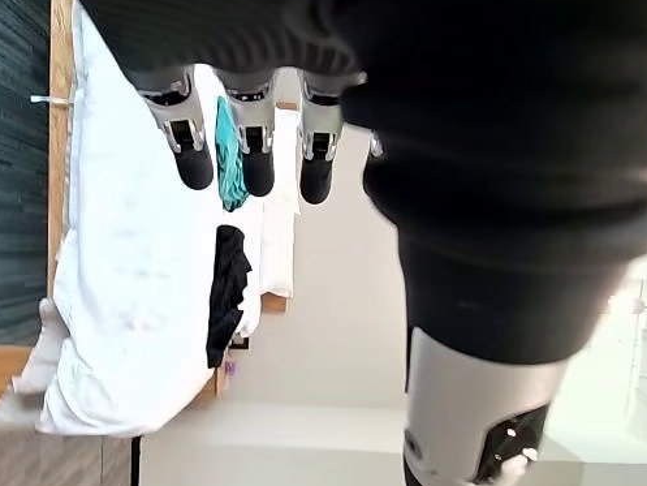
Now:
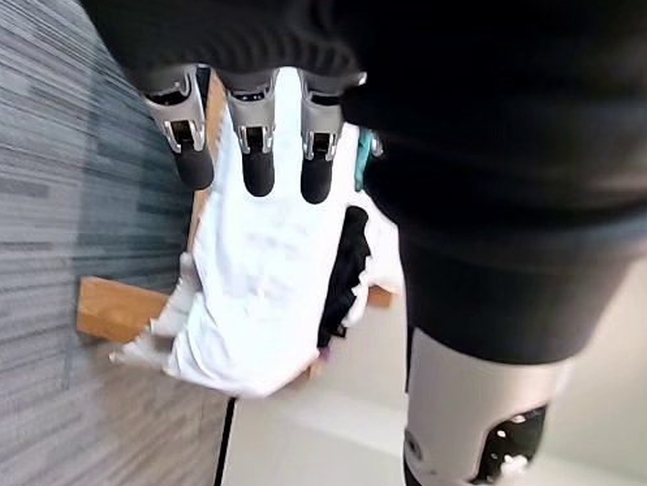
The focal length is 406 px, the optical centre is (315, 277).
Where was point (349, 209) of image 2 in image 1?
[220, 228]
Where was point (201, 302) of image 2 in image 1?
[70, 348]
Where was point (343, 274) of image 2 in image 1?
[224, 293]
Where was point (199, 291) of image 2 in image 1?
[67, 336]
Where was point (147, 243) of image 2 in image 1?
[1, 292]
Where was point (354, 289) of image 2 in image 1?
[240, 305]
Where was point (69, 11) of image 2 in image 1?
out of view
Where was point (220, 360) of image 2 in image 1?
[101, 404]
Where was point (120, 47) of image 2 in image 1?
on the gripper
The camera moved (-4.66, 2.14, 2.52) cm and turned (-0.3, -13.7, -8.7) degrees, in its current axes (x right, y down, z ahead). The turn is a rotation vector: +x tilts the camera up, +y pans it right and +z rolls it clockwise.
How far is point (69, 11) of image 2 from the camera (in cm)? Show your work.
Same point in image 1: out of view, so can't triangulate
Depth by eye ≈ 77.3 cm
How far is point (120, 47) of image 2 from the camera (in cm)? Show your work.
Same point in image 1: it moves with the camera, so can't triangulate
Depth by eye ≈ 8.3 cm
